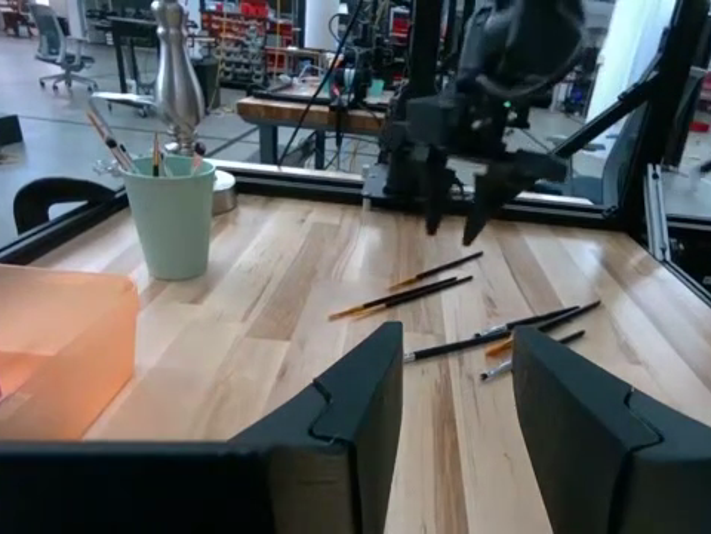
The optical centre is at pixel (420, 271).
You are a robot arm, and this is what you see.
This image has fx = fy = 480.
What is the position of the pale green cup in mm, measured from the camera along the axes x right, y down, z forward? (-226, -67, 435)
